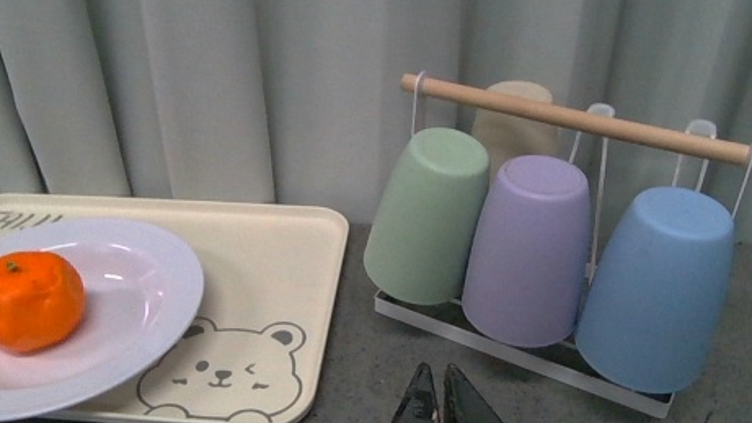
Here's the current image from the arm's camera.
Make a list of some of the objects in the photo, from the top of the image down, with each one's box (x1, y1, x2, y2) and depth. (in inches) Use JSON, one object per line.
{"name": "green cup", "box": [364, 127, 489, 305], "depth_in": 16.9}
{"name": "purple cup", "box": [462, 155, 591, 348], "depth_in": 15.4}
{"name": "blue cup", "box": [576, 188, 734, 394], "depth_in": 14.2}

